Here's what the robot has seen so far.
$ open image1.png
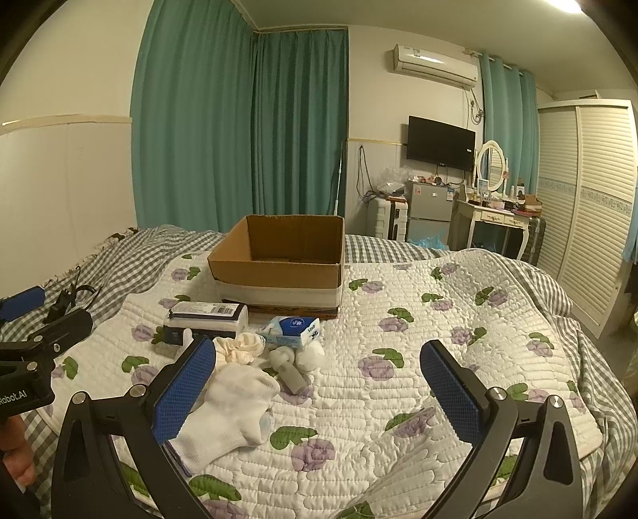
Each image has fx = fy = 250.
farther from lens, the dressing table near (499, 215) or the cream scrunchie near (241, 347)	the dressing table
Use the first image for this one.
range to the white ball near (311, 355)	28.4 cm
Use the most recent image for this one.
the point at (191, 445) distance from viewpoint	14.4 cm
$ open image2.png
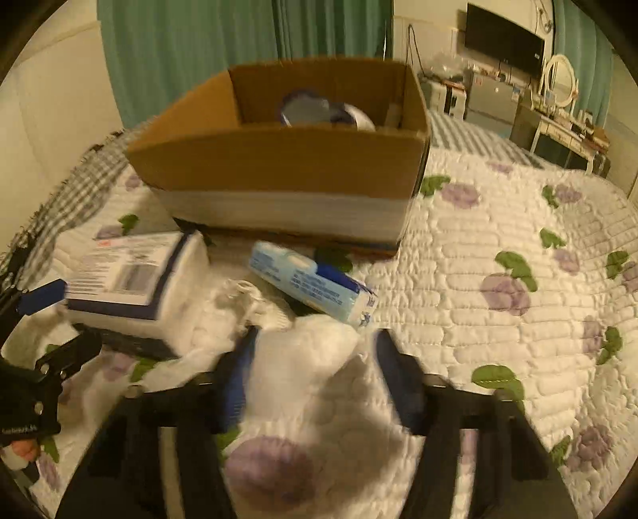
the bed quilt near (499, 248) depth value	17.5 cm
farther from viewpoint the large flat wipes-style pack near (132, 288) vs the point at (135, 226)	the point at (135, 226)
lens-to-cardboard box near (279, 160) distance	12.5 cm
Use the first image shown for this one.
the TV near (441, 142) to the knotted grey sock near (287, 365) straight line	238.9 cm
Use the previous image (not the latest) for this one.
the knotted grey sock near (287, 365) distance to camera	27.4 cm
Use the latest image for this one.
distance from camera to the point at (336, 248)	19.4 cm
